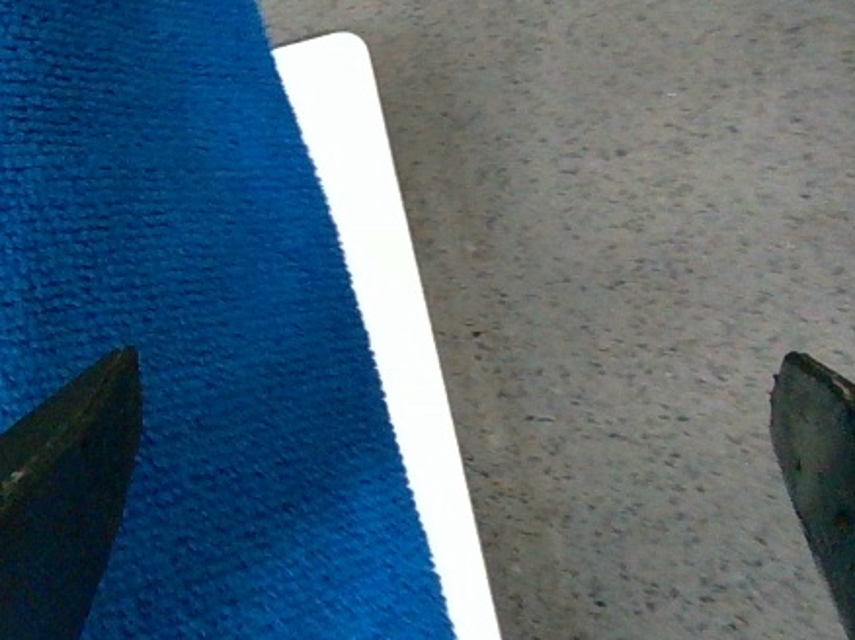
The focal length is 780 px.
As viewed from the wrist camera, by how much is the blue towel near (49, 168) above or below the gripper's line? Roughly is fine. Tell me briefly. Around 16 millimeters up, I think.
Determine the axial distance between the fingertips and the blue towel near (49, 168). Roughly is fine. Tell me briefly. Estimated 30 millimeters.
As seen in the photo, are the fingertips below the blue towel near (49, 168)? Yes.
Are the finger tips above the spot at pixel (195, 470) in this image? Yes.
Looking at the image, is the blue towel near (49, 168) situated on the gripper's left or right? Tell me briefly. That's left.
